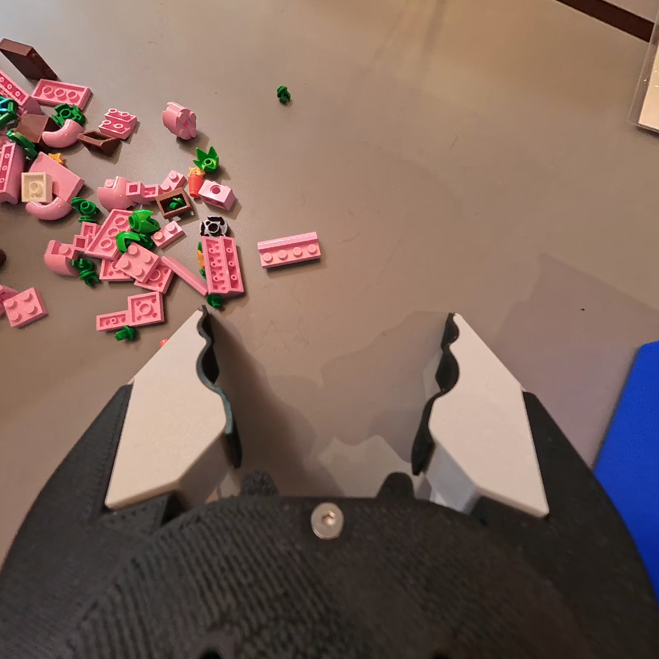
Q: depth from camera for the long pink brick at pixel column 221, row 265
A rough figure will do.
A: Looks like 6 in.
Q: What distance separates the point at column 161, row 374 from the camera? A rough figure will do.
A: That's 3 in.
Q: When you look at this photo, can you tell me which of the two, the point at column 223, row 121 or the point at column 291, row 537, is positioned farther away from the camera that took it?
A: The point at column 223, row 121 lies farther out.
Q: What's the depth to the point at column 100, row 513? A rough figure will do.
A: Its depth is about 2 in.
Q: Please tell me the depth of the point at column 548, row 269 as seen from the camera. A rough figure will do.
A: I'd say 6 in.
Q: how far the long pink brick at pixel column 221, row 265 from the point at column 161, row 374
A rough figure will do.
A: Roughly 3 in in a straight line.
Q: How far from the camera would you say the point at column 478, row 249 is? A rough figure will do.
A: It's roughly 6 in from the lens.
